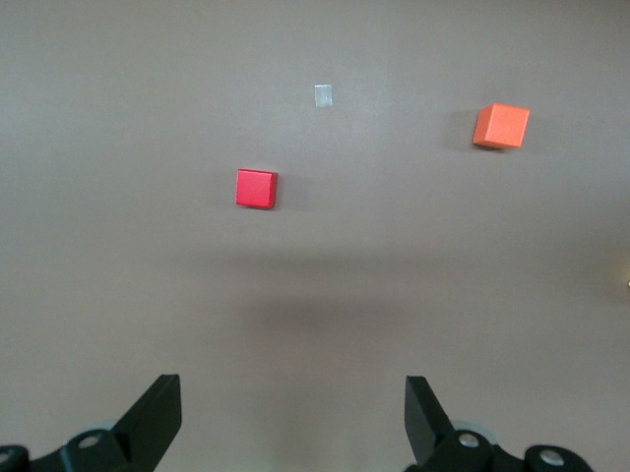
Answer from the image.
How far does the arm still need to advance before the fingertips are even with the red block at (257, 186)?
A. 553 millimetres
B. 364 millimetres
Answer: B
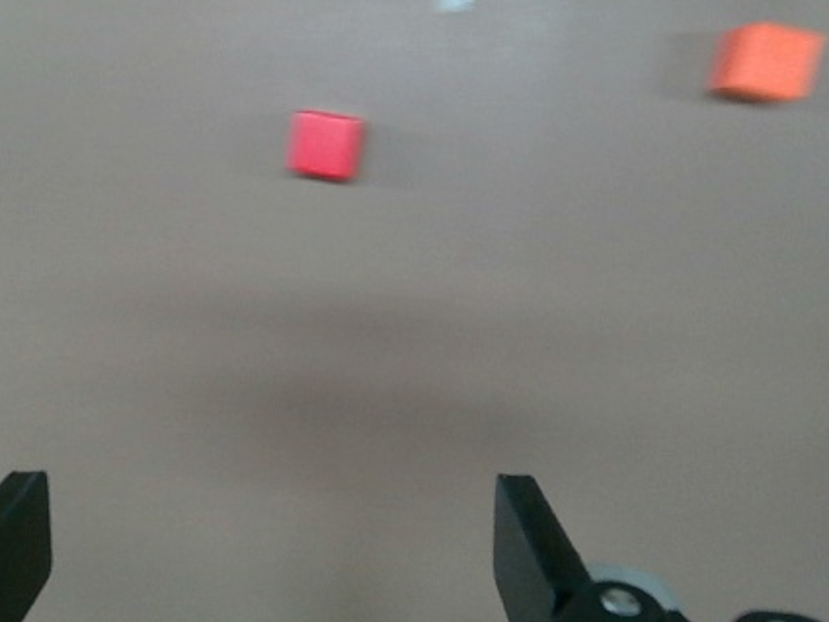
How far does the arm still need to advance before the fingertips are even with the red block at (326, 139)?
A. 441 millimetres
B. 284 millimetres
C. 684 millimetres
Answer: A
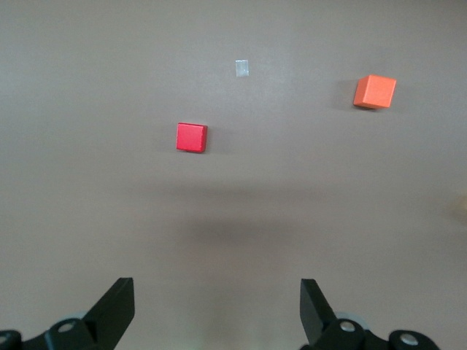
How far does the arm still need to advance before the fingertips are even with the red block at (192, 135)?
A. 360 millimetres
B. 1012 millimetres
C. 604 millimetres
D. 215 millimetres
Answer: A
